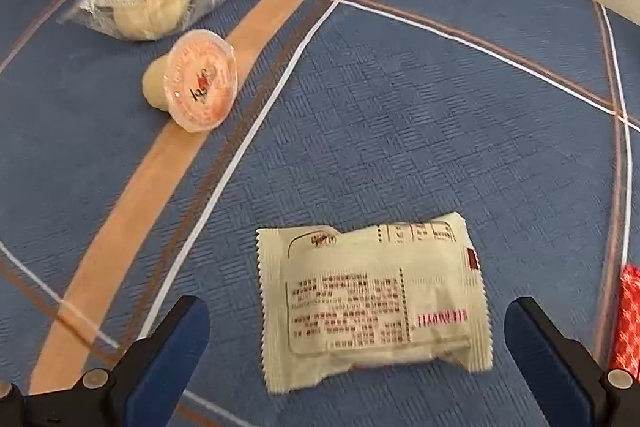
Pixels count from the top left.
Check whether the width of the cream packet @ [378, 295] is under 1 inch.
No
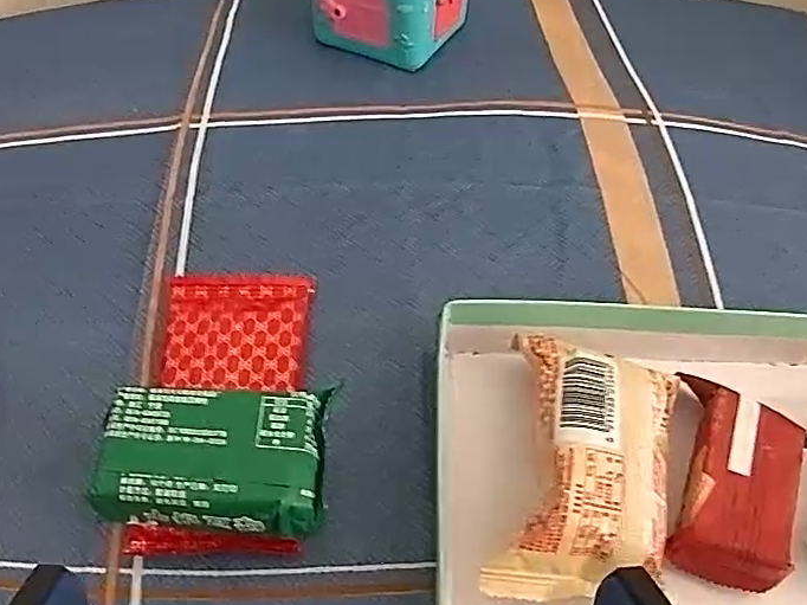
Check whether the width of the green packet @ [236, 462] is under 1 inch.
No
